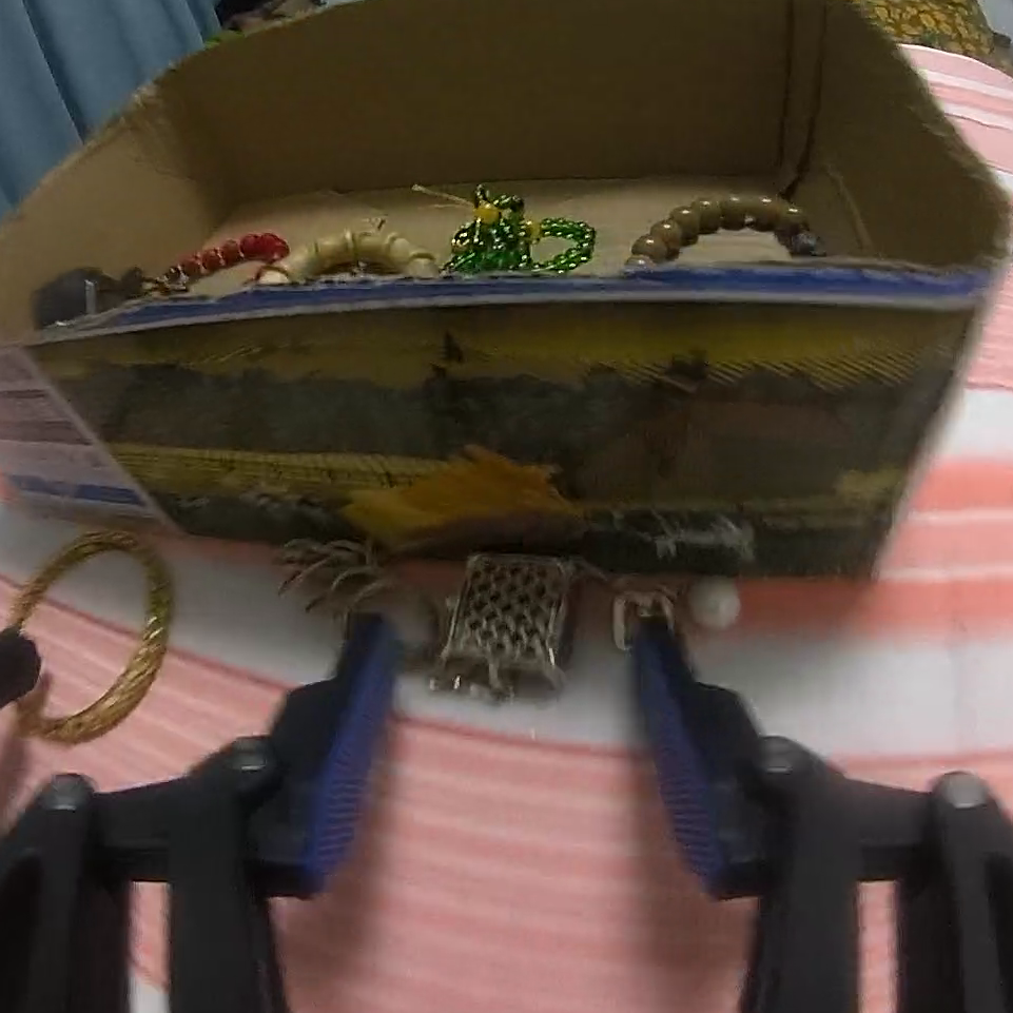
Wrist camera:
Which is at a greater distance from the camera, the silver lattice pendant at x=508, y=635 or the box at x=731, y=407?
silver lattice pendant
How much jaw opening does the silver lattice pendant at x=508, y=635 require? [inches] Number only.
1.0
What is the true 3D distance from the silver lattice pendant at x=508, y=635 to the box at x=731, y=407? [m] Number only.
0.068
